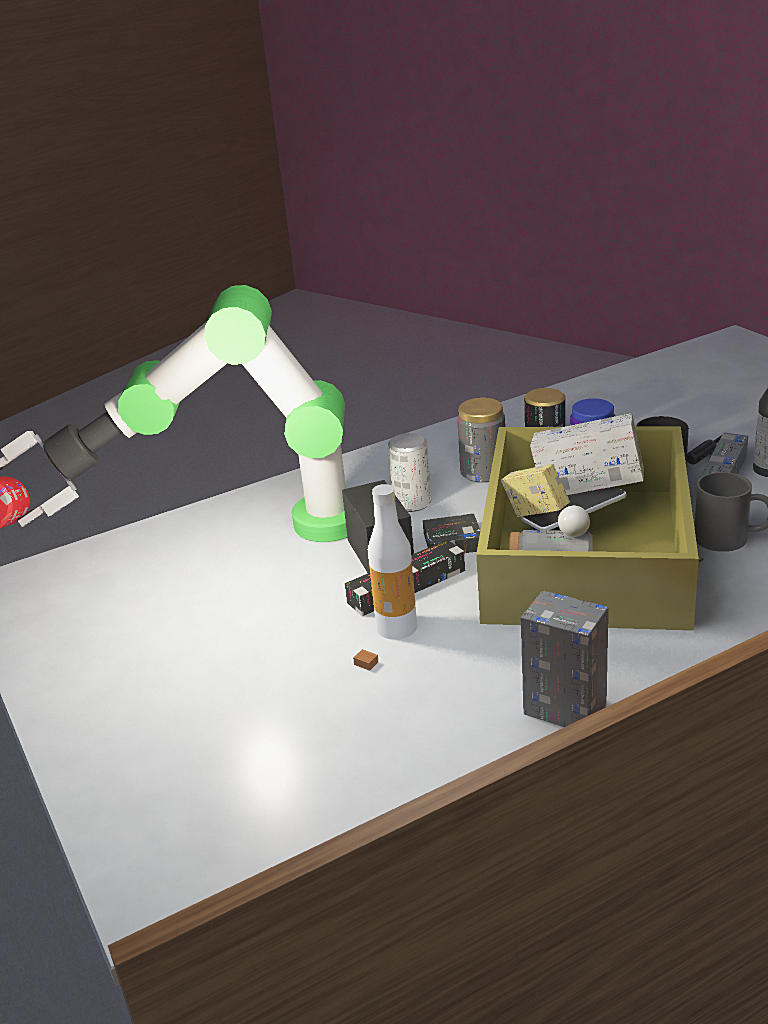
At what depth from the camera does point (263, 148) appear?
5.432 metres

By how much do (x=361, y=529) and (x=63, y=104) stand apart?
3.536 metres

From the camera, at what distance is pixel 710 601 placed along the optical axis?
1.601m

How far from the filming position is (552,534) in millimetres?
1659

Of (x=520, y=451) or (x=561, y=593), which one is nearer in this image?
(x=561, y=593)

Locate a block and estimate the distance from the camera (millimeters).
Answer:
(365, 659), 1532 millimeters

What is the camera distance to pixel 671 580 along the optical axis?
1510mm

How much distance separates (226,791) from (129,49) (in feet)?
13.673

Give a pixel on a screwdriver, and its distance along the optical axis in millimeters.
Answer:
(702, 451), 1953 millimeters

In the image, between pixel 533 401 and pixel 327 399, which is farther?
pixel 533 401

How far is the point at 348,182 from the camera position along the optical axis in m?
5.302

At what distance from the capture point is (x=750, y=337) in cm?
242.2

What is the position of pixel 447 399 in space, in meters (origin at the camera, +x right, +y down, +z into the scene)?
(0.259, -0.459, 4.499)

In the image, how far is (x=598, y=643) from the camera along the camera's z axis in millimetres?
1345

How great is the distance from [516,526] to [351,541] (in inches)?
10.76

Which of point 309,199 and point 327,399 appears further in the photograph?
point 309,199

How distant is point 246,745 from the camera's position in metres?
1.420

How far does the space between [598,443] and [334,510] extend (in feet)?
1.456

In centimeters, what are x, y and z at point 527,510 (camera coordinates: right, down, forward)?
(22.4, -0.2, 172.2)
